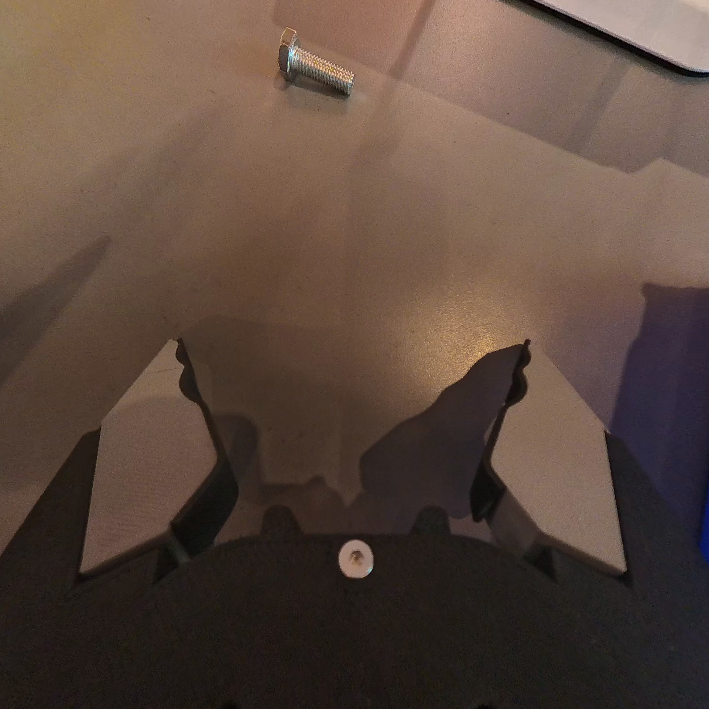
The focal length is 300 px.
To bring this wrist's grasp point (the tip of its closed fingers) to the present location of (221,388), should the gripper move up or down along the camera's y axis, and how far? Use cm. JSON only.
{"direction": "down", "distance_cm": 3.0}

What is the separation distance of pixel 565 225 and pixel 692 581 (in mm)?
152

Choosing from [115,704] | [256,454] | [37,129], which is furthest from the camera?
[37,129]

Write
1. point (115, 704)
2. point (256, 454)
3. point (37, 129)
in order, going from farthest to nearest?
1. point (37, 129)
2. point (256, 454)
3. point (115, 704)

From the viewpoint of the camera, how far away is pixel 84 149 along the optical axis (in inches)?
6.01

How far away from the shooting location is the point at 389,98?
0.160 m

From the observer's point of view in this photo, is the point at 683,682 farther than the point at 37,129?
No

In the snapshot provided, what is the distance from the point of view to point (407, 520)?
0.426ft

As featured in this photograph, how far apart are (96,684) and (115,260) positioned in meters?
0.162

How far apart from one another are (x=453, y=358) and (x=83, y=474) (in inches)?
5.23

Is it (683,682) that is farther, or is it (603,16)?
(603,16)

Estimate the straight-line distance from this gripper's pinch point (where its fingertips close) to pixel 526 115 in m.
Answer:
0.147

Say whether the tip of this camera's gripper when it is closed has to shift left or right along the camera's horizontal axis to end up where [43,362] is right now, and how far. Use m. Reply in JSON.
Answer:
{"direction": "left", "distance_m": 0.143}

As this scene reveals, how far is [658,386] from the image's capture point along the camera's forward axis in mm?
139

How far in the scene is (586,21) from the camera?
164mm

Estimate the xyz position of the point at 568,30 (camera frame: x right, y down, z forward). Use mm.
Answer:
(120, -182, 167)

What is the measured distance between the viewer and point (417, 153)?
155 millimetres

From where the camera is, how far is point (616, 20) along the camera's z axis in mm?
164

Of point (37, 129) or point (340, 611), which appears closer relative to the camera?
point (340, 611)

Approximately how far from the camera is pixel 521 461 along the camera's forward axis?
0.234 feet

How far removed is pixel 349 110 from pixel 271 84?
45mm

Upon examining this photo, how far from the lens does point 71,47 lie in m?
0.161

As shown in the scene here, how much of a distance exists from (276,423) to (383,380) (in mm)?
53

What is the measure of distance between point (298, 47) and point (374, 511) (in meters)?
0.226

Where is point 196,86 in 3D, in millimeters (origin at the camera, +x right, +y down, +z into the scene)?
(-84, -143, 159)

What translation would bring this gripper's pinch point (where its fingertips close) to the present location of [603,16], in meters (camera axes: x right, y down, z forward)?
(0.138, -0.173, 0.011)

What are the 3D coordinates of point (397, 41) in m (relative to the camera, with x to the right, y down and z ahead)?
(0.024, -0.173, 0.164)
